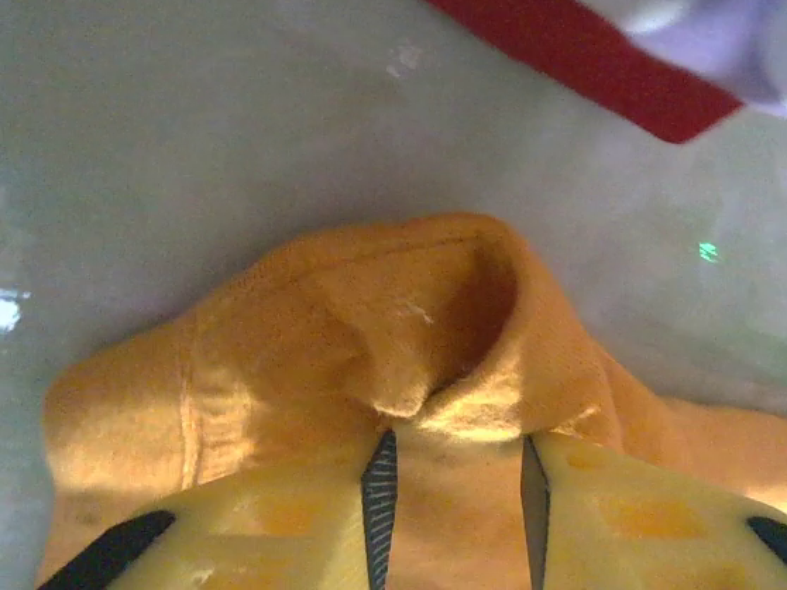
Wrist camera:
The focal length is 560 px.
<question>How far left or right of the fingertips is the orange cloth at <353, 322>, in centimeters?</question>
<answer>Left 1.6cm.</answer>
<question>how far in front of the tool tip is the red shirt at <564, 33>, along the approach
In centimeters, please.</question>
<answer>0.6cm.</answer>
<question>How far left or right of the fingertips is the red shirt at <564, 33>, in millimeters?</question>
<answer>Right 13mm.</answer>
